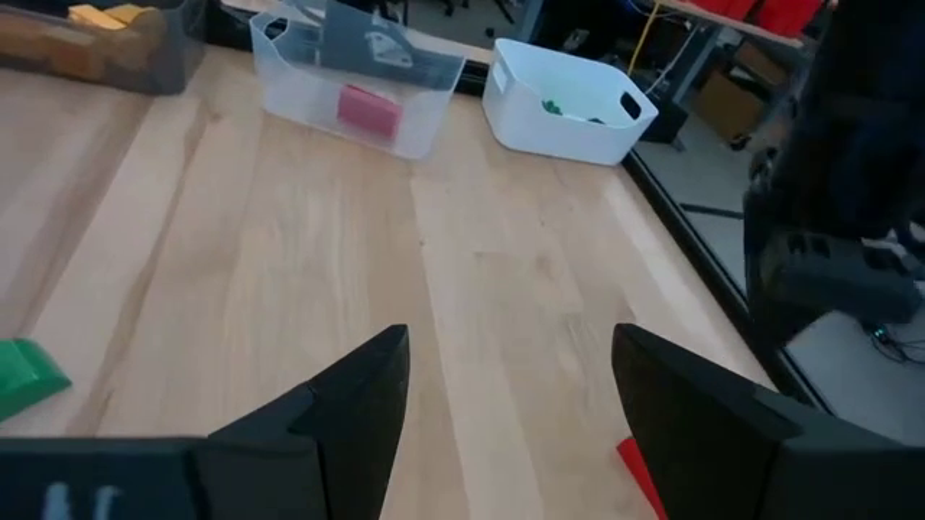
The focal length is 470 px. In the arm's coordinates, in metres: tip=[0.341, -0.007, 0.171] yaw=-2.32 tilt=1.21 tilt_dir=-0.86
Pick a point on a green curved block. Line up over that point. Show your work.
Green curved block: pixel (33, 380)
Where the gripper would land: below the picture
Gap right in the picture ~ -0.174 m
Gap up in the picture ~ 0.052 m
Picture right, in the arm's axes = (cos(yaw), sin(yaw)) = (cos(-2.32), sin(-2.32)) = (-0.681, -0.732)
Picture up, in the arm's axes = (-sin(yaw), cos(yaw)) = (0.732, -0.681)
Move = gap right * picture right + gap up * picture up = -0.174 * (-0.681, -0.732) + 0.052 * (0.732, -0.681) = (0.157, 0.092) m
Target = tip + move = (0.341, -0.007) + (0.157, 0.092) = (0.498, 0.085) m
Distance to move = sqrt(0.157**2 + 0.092**2) = 0.182 m
Lined up before the move (within 0.02 m)? 0.182 >= 0.02, so no
